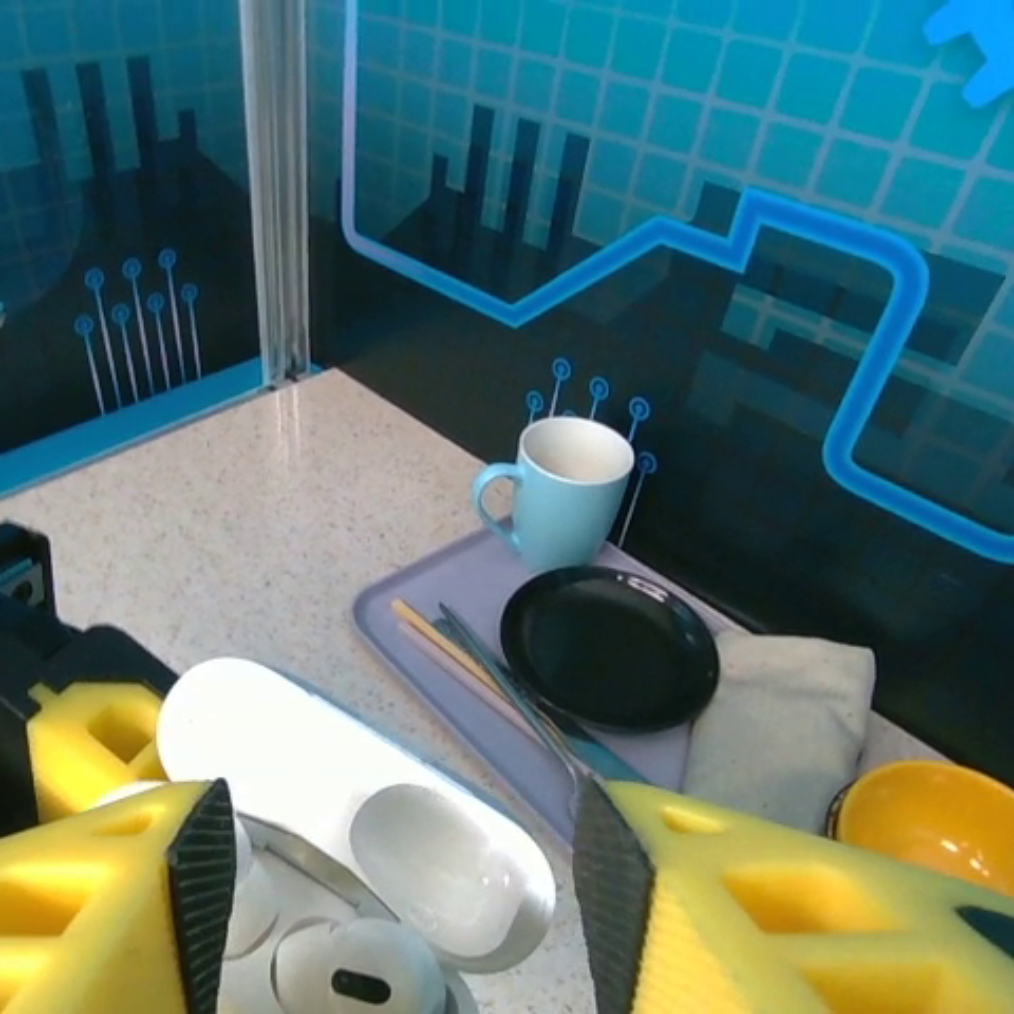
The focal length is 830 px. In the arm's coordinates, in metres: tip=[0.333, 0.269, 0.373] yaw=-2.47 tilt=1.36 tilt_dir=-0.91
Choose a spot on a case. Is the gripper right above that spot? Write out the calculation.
Case: at (347, 782)
Where the gripper would land: (393, 912)
Error right in the picture: about -0.006 m
Error up in the picture: about 0.013 m
Picture right, in the arm's axes = (cos(yaw), sin(yaw)) = (cos(-2.47), sin(-2.47)) = (-0.783, -0.622)
Picture up, in the arm's axes = (-sin(yaw), cos(yaw)) = (0.622, -0.783)
Move = error right * picture right + error up * picture up = -0.006 * (-0.783, -0.622) + 0.013 * (0.622, -0.783) = (0.013, -0.006) m
Goal = tip + move = (0.333, 0.269) + (0.013, -0.006) = (0.346, 0.263) m
Distance to move = sqrt(0.013^2 + (-0.006)^2) = 0.014 m
Lined up (within 0.02 m)? 0.014 < 0.02, so yes
